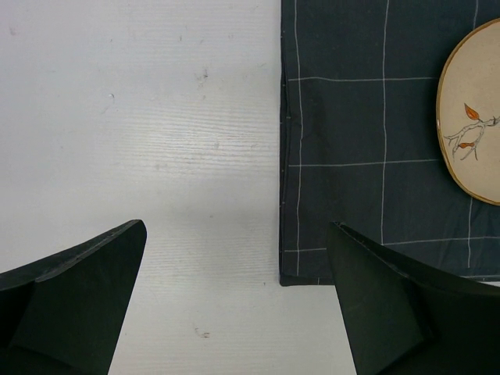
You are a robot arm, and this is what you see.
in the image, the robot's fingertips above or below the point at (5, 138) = Below
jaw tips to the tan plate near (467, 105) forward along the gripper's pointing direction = 193 millimetres
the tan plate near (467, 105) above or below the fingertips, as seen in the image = Above
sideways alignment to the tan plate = Right 238 millimetres
